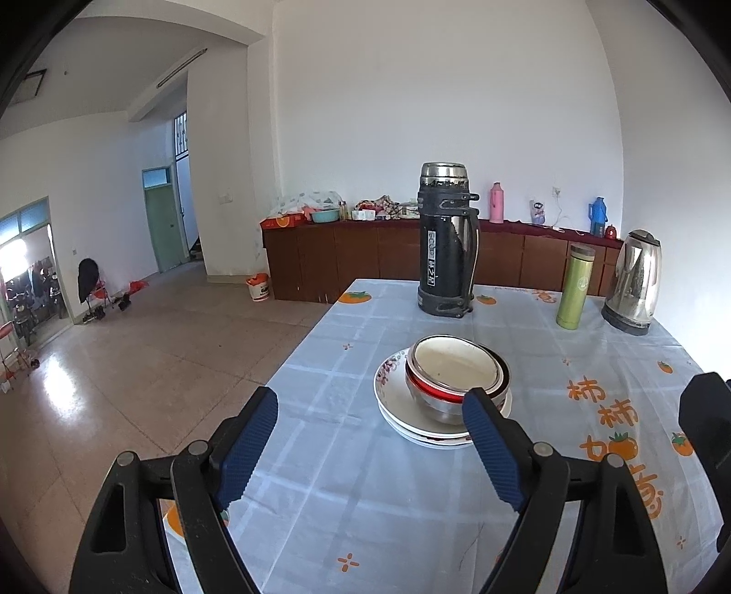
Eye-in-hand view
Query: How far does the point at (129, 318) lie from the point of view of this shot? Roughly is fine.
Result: 283 centimeters
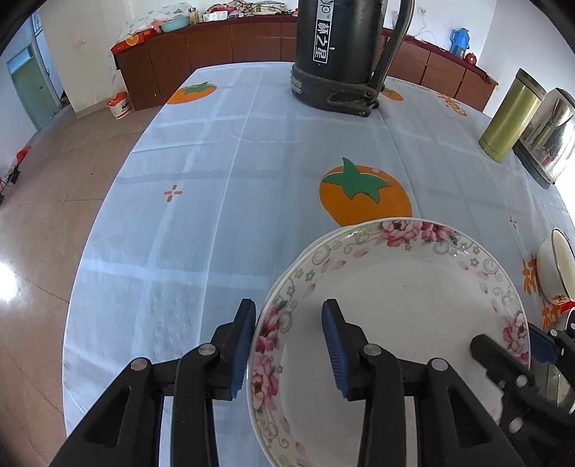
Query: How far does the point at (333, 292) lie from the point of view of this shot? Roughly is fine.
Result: 13 centimeters
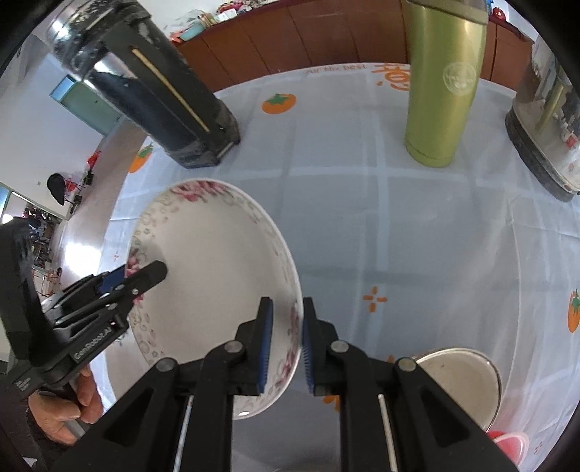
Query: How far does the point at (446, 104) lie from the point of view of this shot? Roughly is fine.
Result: 11 centimeters
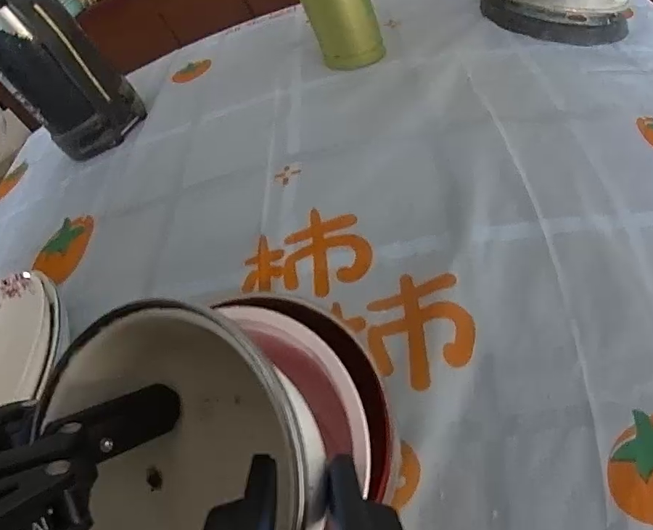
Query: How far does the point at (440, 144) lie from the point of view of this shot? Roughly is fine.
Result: 29 centimeters
